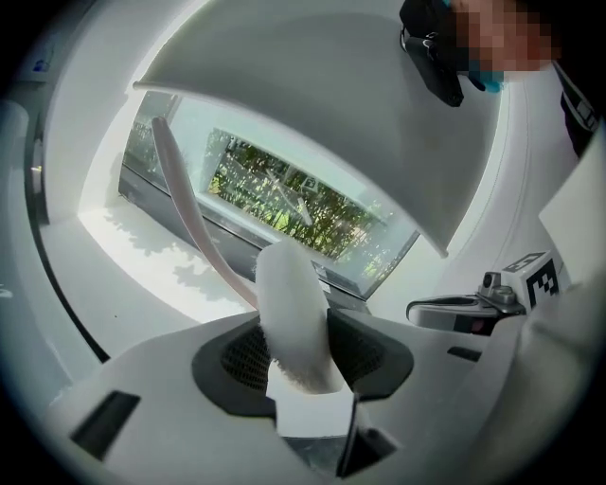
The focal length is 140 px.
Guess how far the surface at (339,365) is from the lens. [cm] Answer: 7.6
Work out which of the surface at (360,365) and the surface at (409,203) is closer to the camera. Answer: surface at (360,365)
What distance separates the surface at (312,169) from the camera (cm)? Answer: 45.9
